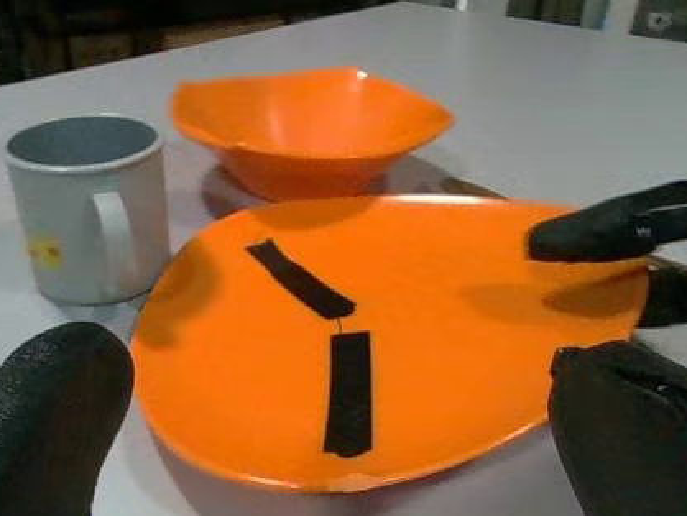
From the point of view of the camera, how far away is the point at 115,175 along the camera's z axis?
30.6 centimetres

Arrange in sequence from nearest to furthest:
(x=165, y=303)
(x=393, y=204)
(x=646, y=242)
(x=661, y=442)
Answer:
1. (x=661, y=442)
2. (x=646, y=242)
3. (x=165, y=303)
4. (x=393, y=204)

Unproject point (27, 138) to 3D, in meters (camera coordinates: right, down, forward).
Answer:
(-0.165, -0.062, 0.341)

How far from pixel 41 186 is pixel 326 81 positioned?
0.29 meters

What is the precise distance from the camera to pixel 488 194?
0.48 m

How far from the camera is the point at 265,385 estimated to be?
0.28 metres

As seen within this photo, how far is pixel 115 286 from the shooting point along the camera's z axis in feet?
1.08

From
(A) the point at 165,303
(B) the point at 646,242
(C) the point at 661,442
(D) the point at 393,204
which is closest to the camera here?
(C) the point at 661,442

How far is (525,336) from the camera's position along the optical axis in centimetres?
28.7

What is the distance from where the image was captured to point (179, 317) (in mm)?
315

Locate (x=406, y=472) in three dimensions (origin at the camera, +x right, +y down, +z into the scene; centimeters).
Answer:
(1.9, 6.7, 20.6)

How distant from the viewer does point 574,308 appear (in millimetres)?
291

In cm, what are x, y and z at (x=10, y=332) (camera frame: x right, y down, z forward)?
(-16.4, 3.7, 31.5)

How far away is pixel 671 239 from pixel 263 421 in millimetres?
169

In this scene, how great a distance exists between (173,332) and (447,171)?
28.4 centimetres

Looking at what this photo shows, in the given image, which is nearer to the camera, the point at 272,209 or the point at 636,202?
the point at 636,202

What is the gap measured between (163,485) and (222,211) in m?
0.24

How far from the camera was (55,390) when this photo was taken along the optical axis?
0.241ft

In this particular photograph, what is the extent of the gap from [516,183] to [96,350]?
0.45 m

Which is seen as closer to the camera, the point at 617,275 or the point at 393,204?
the point at 617,275

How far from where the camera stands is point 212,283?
0.34 m

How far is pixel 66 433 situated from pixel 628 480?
0.218ft

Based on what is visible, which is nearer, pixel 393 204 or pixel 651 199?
pixel 651 199
